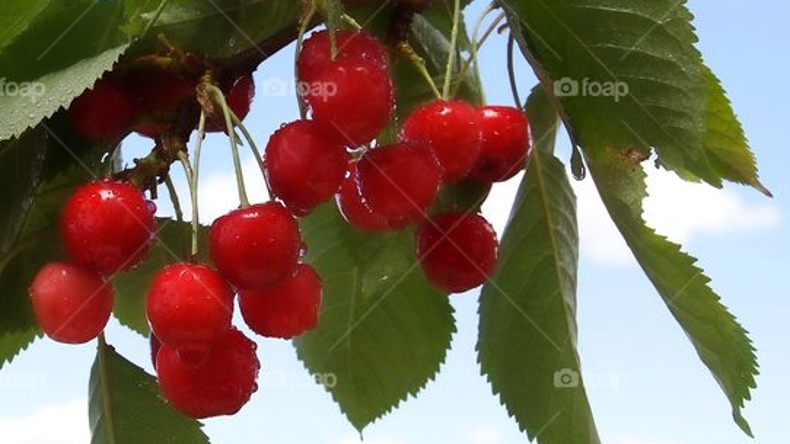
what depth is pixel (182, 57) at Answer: 42.4 cm
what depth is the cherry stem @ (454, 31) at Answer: 42.4 cm
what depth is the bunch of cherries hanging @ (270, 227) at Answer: 40.3 cm
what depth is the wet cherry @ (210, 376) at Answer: 41.4 cm
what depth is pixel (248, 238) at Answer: 40.1 cm
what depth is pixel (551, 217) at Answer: 48.4 cm
